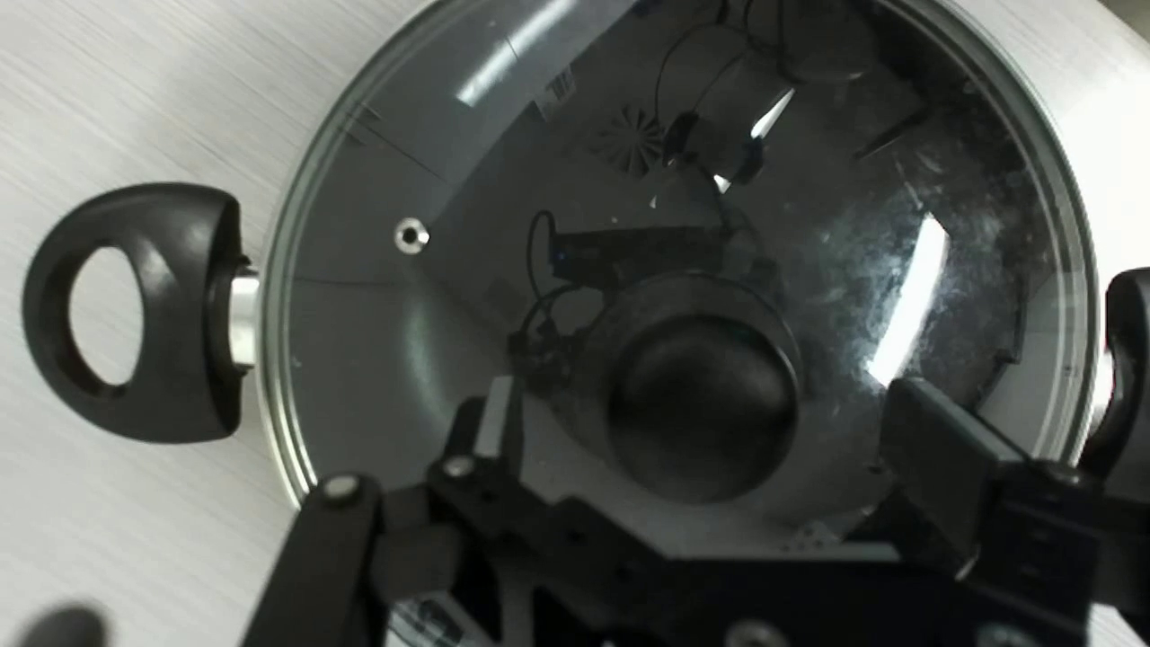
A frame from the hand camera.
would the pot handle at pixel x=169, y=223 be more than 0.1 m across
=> no
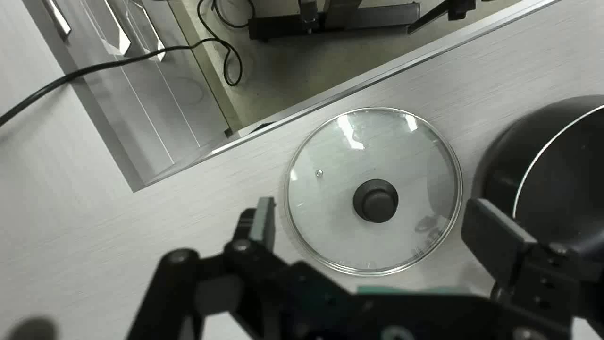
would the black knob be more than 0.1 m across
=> no
